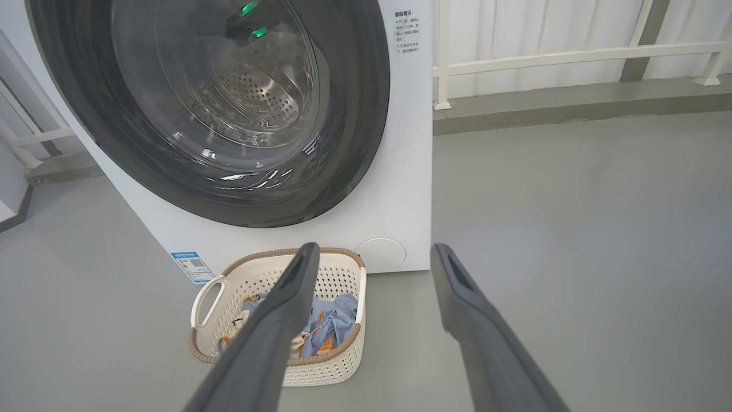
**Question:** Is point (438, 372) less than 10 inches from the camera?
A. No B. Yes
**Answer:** A. No

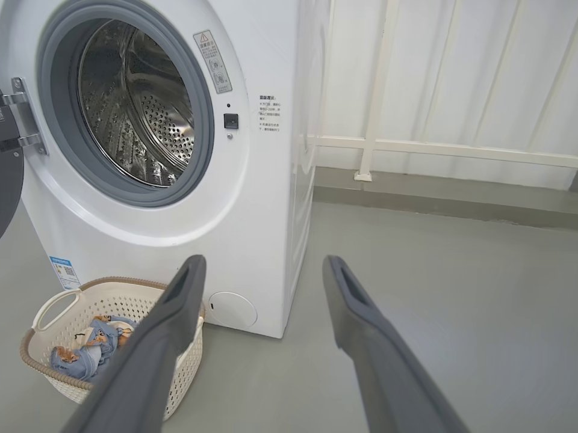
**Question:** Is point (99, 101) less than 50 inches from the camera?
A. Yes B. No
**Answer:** A. Yes

